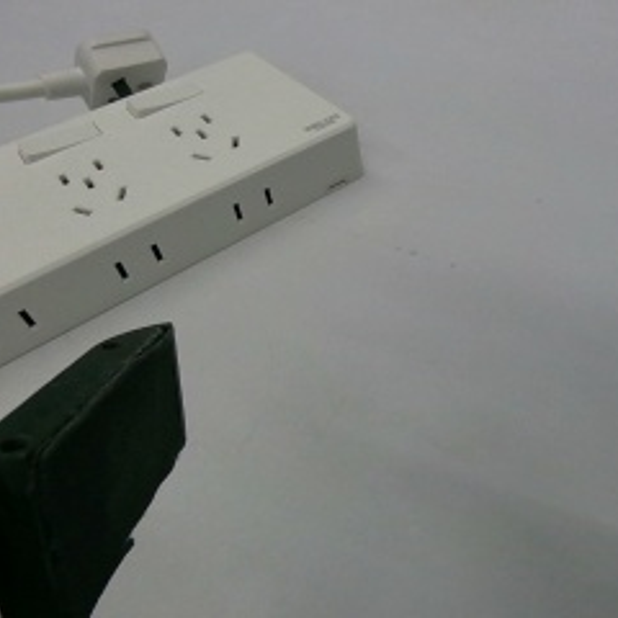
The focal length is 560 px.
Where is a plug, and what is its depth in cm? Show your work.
Location: (119, 60)
Endpoints: (87, 76), (159, 49)
Size in pixels = √((159 - 87)² + (76 - 49)²) = 77 px
Real size ≈ 3.4 cm
Depth = focal length · real size / size in pixels = 560 · 3.4 / 77 = 24.7 cm
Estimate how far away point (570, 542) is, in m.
0.128
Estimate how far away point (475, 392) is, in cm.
15.6
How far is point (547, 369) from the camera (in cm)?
15.9
